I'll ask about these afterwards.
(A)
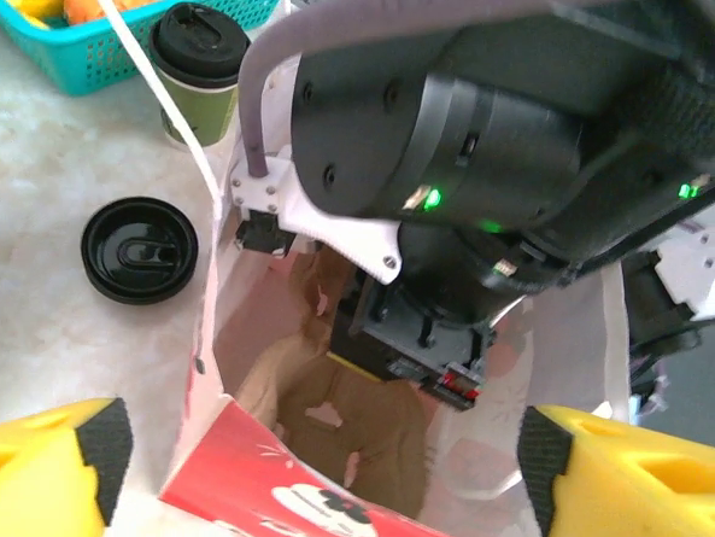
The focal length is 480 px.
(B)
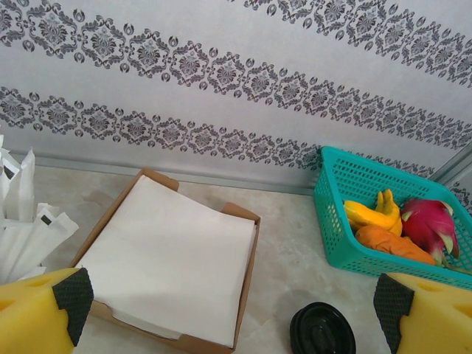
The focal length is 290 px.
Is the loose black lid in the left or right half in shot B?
right

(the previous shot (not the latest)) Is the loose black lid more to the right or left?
left

